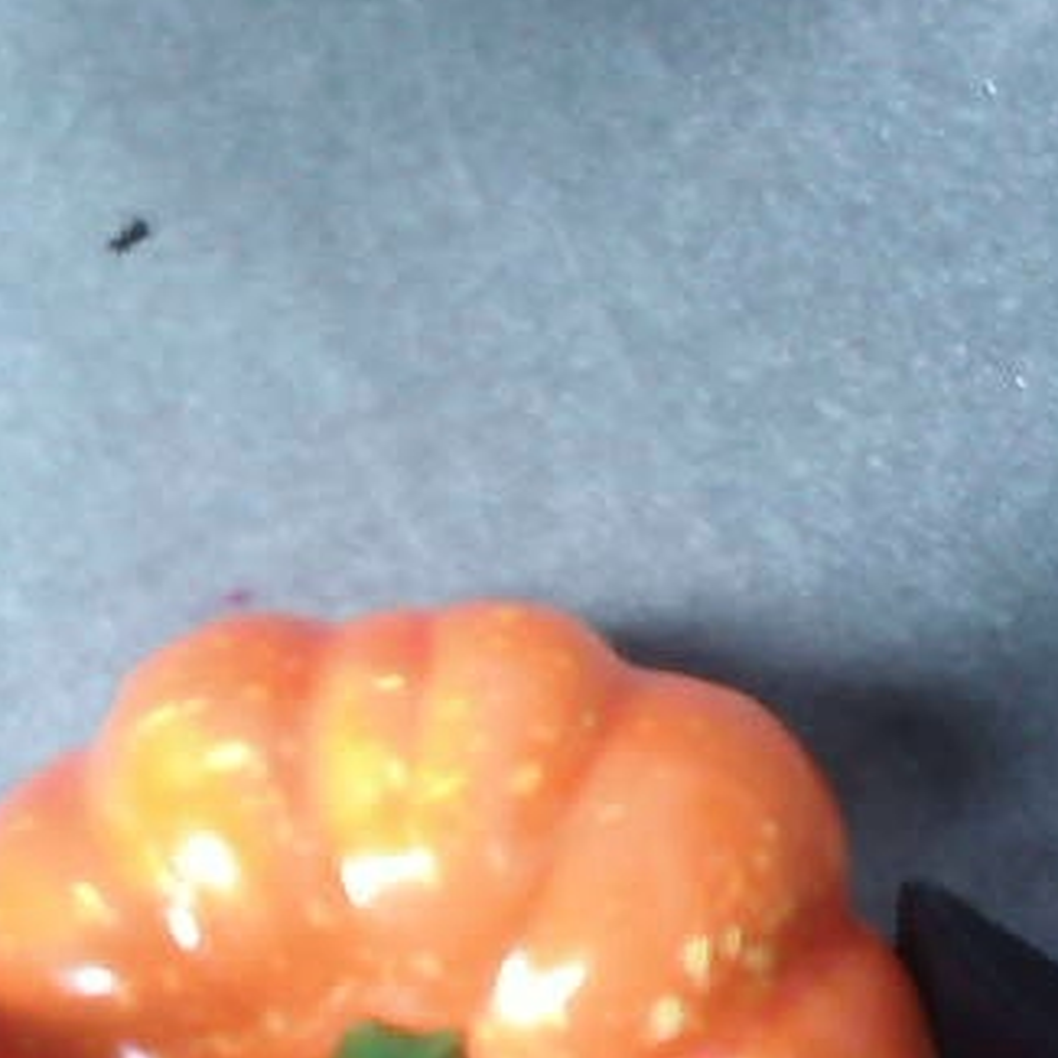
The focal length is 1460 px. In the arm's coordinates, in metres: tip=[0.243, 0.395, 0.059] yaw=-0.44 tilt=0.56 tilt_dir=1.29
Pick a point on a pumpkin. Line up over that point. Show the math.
Pumpkin: at (434, 1004)
Spot straight below the gripper: (434, 943)
Error right in the picture ≈ 0.003 m
Error up in the picture ≈ -0.003 m
Picture right, in the arm's axes = (cos(yaw), sin(yaw)) = (cos(-0.44), sin(-0.44)) = (0.905, -0.426)
Picture up, in the arm's axes = (-sin(yaw), cos(yaw)) = (0.426, 0.905)
Move = error right * picture right + error up * picture up = 0.003 * (0.905, -0.426) + (-0.003) * (0.426, 0.905) = (0.001, -0.004) m
Target = tip + move = (0.243, 0.395) + (0.001, -0.004) = (0.244, 0.391) m
Distance to move = sqrt(0.001^2 + (-0.004)^2) = 0.004 m
Lined up before moving (within 0.02 m)? 0.004 < 0.02, so yes
